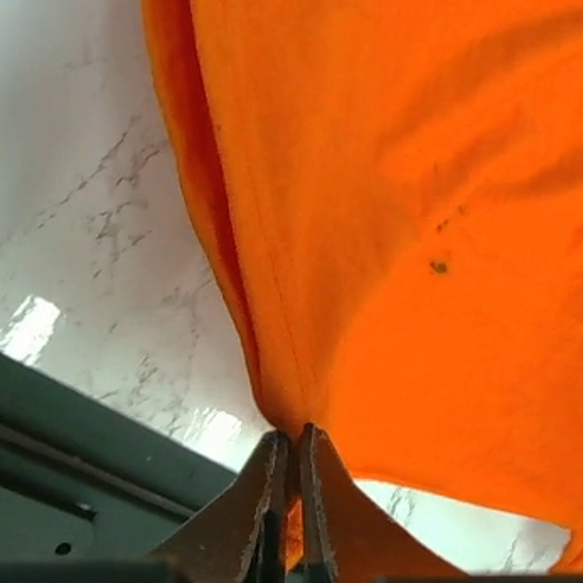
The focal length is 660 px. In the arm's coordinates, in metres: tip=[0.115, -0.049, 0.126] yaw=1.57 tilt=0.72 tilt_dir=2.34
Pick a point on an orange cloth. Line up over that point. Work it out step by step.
Orange cloth: at (509, 199)
Where the gripper would land: (117, 305)
Offset right in the image ≈ 0.176 m
Offset up in the image ≈ 0.026 m
Image right, in the arm's axes = (cos(yaw), sin(yaw)) = (cos(1.57), sin(1.57)) = (0.001, 1.000)
Image up, in the arm's axes = (-sin(yaw), cos(yaw)) = (-1.000, 0.001)
Move = offset right · image right + offset up · image up = 0.176 · (0.001, 1.000) + 0.026 · (-1.000, 0.001) = (-0.026, 0.176) m
Target = tip + move = (0.115, -0.049) + (-0.026, 0.176) = (0.089, 0.127) m
Distance to move = √((-0.026)² + 0.176²) = 0.178 m
Lined up to begin with (within 0.02 m)? 0.178 ≥ 0.02, so no
